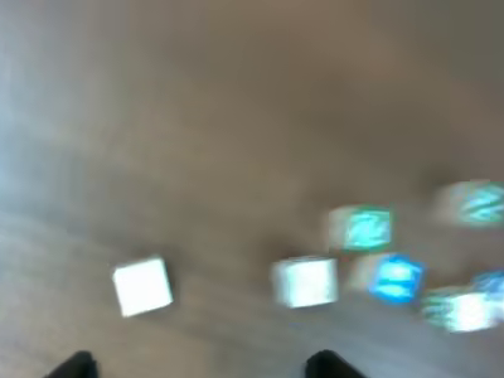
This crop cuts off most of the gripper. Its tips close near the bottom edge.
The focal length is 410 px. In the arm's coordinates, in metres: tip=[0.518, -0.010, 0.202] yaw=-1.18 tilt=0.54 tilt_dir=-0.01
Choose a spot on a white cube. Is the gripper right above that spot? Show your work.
White cube: pixel (143, 286)
Where the gripper would land: (144, 287)
Offset right in the image: about -0.001 m
Offset up in the image: about 0.000 m
Image right, in the arm's axes = (cos(yaw), sin(yaw)) = (cos(-1.18), sin(-1.18)) = (0.381, -0.925)
Image up, in the arm's axes = (-sin(yaw), cos(yaw)) = (0.925, 0.381)
Move = offset right * image right + offset up * image up = -0.001 * (0.381, -0.925) + 0.000 * (0.925, 0.381) = (0.000, 0.001) m
New position = tip + move = (0.518, -0.010) + (0.000, 0.001) = (0.518, -0.009) m
Length of the move = sqrt(0.000^2 + 0.001^2) = 0.001 m
Lined up (within 0.02 m)? 0.001 < 0.02, so yes
